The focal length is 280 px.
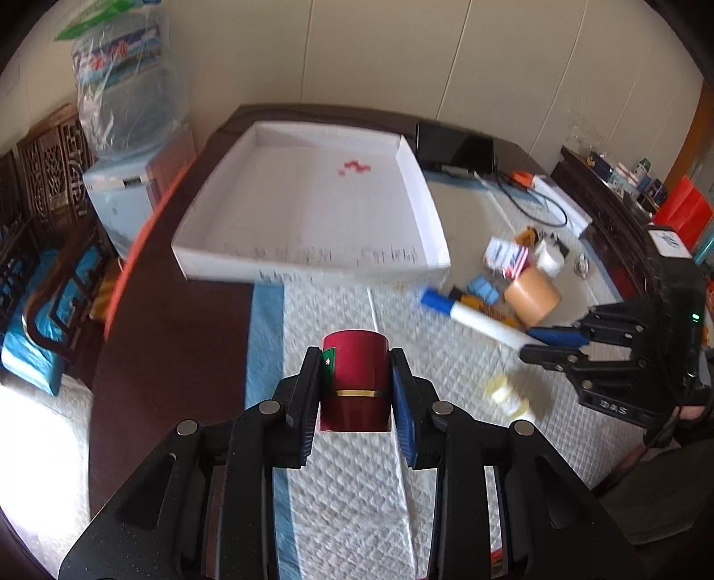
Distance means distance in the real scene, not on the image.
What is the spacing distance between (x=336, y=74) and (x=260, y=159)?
41.9 centimetres

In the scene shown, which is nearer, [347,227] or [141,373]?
[141,373]

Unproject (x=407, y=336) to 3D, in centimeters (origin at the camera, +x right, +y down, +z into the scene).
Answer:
(4.5, 3.7, 22.4)

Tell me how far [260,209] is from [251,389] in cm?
20.3

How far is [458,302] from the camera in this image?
0.772 feet

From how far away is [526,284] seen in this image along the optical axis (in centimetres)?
22.7

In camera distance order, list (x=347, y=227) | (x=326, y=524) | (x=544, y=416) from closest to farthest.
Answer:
1. (x=326, y=524)
2. (x=544, y=416)
3. (x=347, y=227)

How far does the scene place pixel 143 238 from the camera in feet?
0.820

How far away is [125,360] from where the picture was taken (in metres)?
0.168

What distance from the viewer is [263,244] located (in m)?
0.261

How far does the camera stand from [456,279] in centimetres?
27.3

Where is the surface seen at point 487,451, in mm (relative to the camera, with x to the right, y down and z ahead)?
(38, 45, 62)

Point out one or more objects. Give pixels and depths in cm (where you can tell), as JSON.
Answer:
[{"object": "quilted white mat", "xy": [339, 513], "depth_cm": 13.5}, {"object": "shallow white cardboard tray", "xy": [308, 263]}, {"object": "glossy red cylinder", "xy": [356, 379], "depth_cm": 9.5}]

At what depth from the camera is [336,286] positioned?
0.241m

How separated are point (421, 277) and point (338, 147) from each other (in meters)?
0.303

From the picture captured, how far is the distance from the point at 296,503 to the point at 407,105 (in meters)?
0.842

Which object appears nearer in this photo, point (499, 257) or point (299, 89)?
point (499, 257)

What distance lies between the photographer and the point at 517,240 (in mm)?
313
